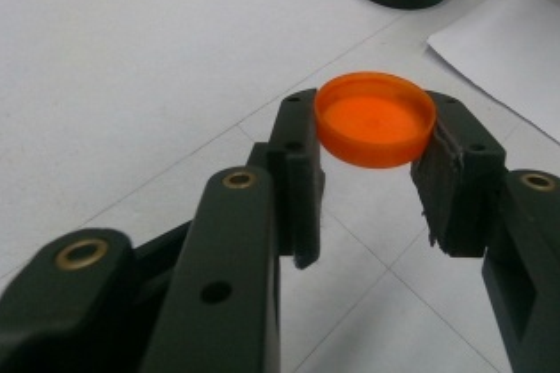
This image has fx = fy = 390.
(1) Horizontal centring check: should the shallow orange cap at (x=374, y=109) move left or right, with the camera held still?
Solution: left
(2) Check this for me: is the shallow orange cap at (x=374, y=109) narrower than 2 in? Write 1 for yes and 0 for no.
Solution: 1
